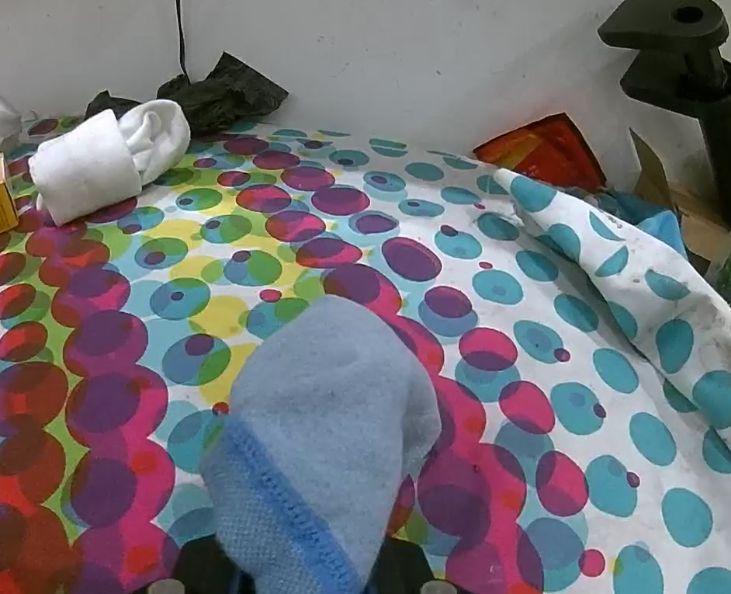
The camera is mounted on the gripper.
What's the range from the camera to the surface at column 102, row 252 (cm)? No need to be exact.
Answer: Around 20 centimetres
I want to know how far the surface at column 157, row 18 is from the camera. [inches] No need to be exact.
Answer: Around 11 inches
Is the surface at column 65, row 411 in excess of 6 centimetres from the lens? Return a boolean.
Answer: True
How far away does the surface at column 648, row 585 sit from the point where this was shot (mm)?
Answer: Around 114 millimetres
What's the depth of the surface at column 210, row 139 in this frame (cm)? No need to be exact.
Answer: Around 30 centimetres
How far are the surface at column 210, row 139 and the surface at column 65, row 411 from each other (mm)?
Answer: Around 221 millimetres
